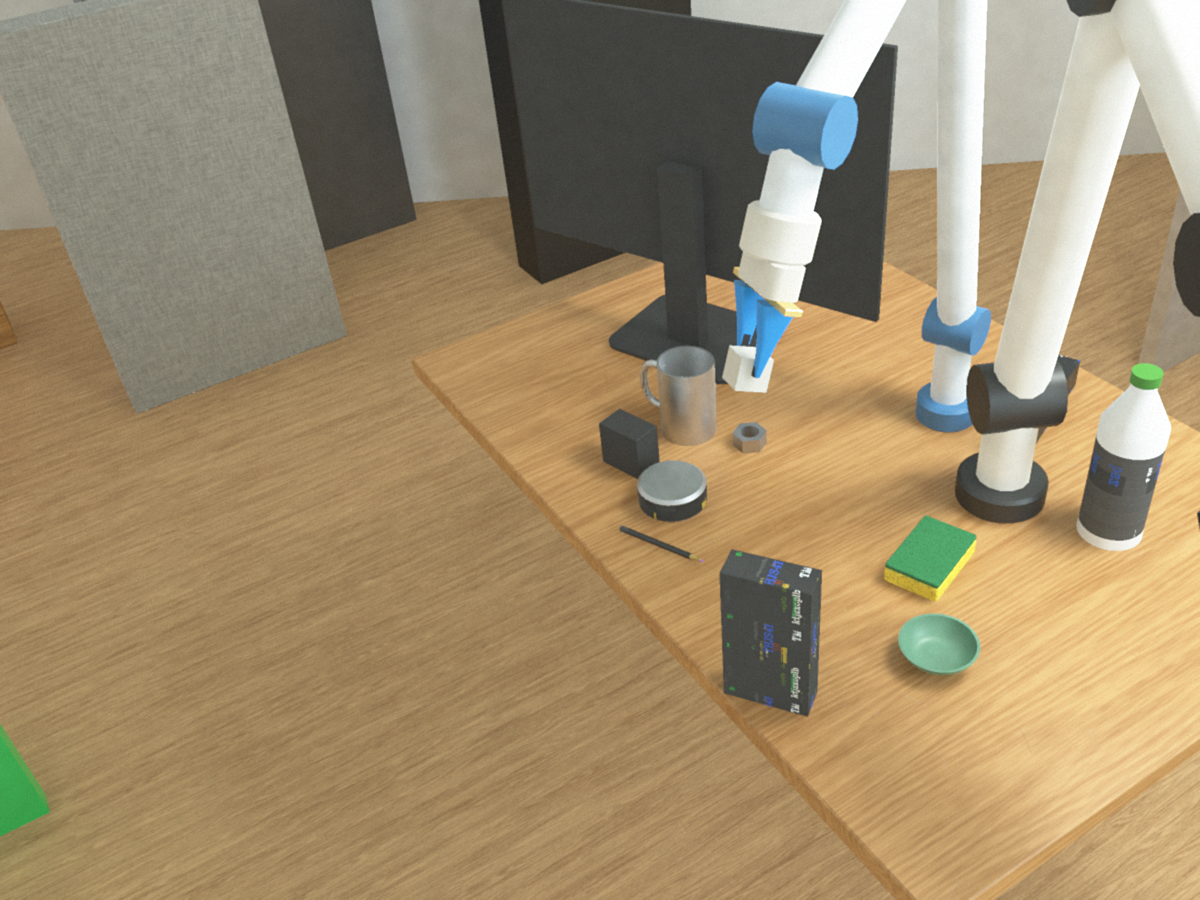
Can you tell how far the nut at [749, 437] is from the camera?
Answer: Roughly 5 feet from the viewpoint.
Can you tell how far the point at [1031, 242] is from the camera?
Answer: Roughly 4 feet from the viewpoint.
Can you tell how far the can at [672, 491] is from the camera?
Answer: Roughly 5 feet from the viewpoint.
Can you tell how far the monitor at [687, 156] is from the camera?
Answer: Roughly 5 feet from the viewpoint.
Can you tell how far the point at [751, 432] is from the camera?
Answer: Roughly 5 feet from the viewpoint.
